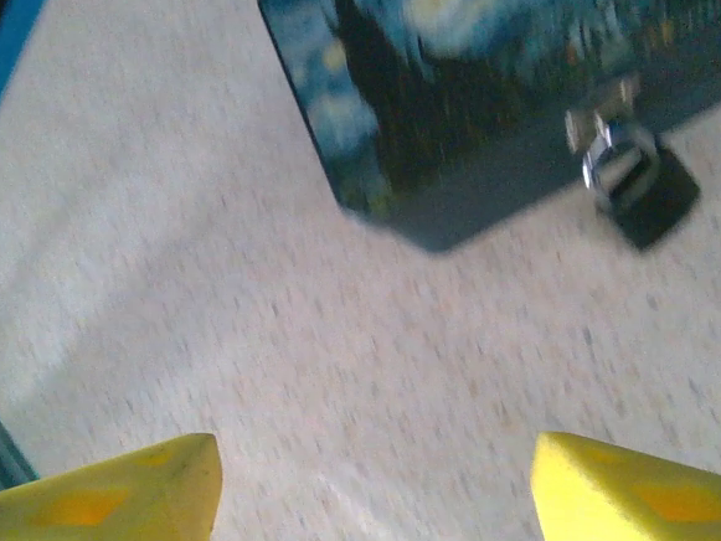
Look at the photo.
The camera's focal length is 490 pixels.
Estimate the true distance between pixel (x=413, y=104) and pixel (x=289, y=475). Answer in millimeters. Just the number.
186
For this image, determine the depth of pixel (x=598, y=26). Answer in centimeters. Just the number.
13.7
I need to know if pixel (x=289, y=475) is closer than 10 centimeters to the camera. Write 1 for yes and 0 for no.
0
